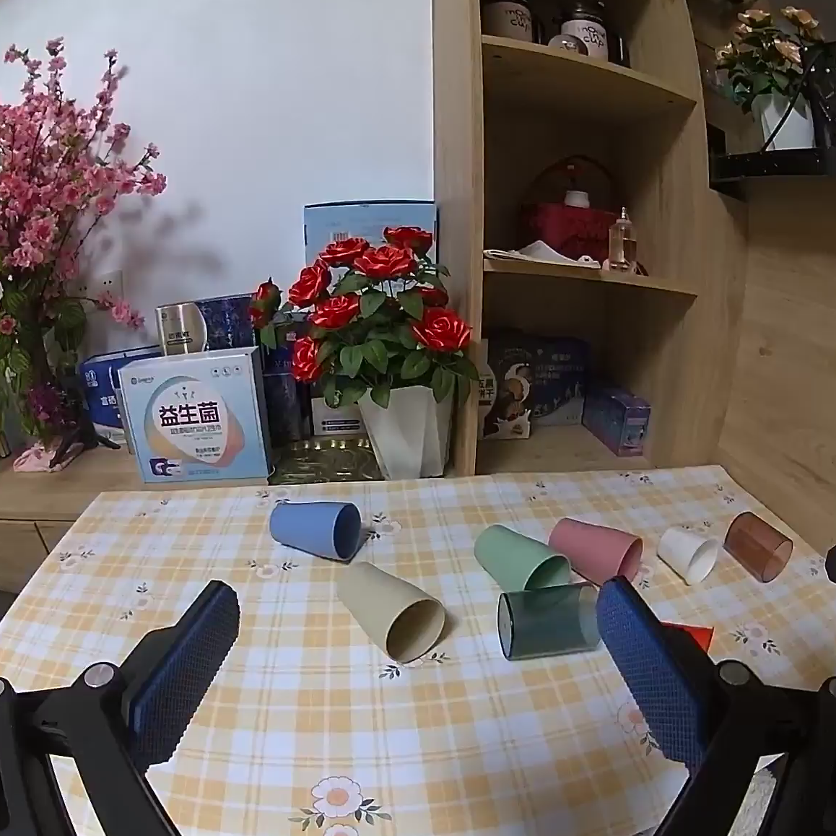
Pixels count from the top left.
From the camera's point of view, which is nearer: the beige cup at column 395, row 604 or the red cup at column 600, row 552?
beige cup
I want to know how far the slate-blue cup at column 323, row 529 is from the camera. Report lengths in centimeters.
51.0
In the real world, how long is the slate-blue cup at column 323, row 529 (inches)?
4.7
